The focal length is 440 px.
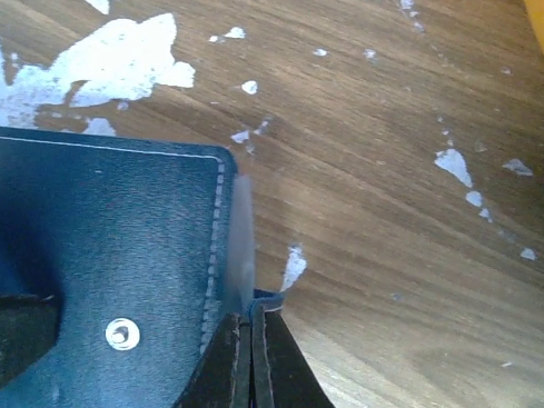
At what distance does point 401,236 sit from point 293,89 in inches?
2.24

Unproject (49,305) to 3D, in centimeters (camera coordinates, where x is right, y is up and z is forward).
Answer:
(-5.8, -2.7, 11.1)

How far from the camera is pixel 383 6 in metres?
0.135

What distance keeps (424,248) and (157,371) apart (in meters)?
0.086

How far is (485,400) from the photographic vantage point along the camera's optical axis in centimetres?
13.8

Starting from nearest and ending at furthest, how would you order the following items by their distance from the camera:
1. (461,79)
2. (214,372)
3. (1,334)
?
(214,372)
(1,334)
(461,79)

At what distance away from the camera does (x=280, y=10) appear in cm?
13.6

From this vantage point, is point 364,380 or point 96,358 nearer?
point 96,358

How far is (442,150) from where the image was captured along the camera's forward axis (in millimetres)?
136

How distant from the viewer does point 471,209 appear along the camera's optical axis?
137mm

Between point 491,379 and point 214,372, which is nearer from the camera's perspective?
point 214,372

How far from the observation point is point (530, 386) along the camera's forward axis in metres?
0.138

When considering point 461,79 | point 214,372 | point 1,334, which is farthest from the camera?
point 461,79

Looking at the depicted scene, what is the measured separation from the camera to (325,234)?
5.43 inches

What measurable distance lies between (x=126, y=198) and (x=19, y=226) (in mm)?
34

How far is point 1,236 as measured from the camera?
0.119m

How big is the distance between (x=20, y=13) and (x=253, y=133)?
8.8cm

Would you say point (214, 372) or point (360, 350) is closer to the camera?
point (214, 372)

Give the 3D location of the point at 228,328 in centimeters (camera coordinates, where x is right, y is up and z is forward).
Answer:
(-0.8, -2.4, 8.4)

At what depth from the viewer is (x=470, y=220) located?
5.38 inches

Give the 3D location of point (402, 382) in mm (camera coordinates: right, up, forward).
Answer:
(40, -56, 139)

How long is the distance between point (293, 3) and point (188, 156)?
0.064 m

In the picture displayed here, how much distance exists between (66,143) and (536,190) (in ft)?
0.454
